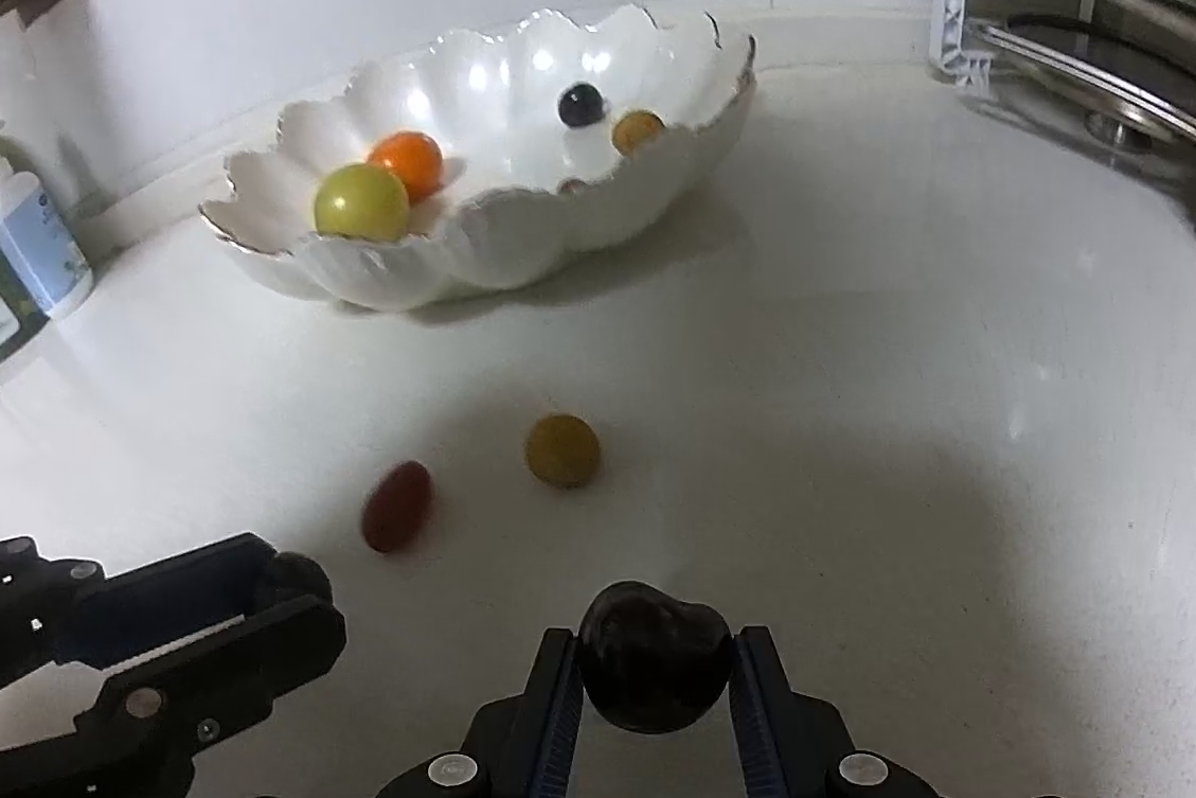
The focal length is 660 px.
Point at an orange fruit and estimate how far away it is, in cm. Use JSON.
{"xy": [407, 155], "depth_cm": 30.3}
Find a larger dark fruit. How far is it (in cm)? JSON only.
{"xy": [654, 657], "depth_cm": 10.9}
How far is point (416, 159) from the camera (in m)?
0.306
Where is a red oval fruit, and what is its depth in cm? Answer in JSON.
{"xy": [394, 513], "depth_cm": 19.2}
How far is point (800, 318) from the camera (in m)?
0.242
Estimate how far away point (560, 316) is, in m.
0.258
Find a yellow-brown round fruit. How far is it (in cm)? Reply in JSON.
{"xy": [559, 446], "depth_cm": 19.4}
